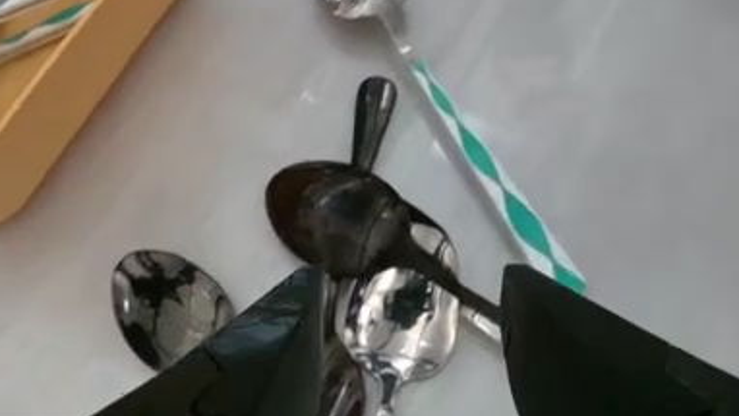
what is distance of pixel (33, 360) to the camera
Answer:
roughly 9.9 inches
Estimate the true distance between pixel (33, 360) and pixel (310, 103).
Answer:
roughly 6.4 inches
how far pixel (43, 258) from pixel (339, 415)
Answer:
roughly 5.8 inches
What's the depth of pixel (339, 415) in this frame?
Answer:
roughly 8.8 inches
